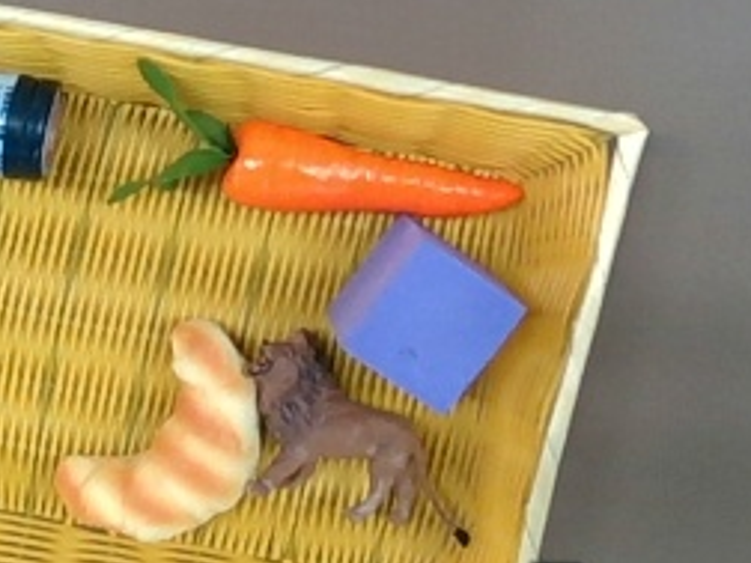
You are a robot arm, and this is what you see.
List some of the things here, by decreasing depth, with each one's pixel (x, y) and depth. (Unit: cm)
- brown lion figurine: [305, 409], 54.8 cm
- toy croissant: [204, 457], 54.7 cm
- orange toy carrot: [263, 165], 52.7 cm
- purple block: [418, 311], 51.1 cm

